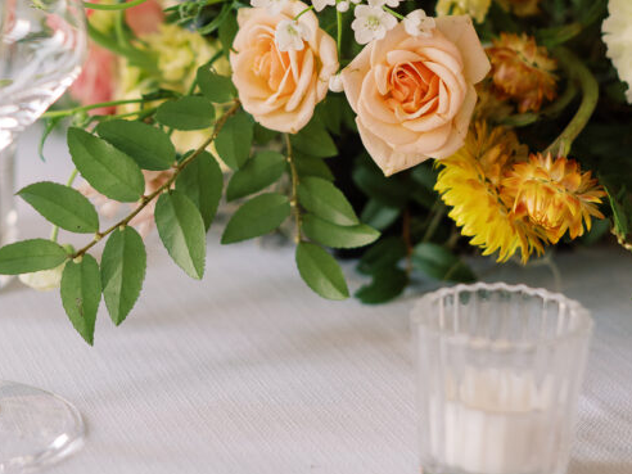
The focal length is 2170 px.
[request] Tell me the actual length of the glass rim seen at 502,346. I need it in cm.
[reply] 5.6 centimeters
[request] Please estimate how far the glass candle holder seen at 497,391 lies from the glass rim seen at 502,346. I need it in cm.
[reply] 1.5 centimeters
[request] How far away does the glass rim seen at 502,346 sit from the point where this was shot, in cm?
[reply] 65.1 centimeters
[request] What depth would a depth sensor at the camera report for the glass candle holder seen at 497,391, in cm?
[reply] 65.6 centimeters
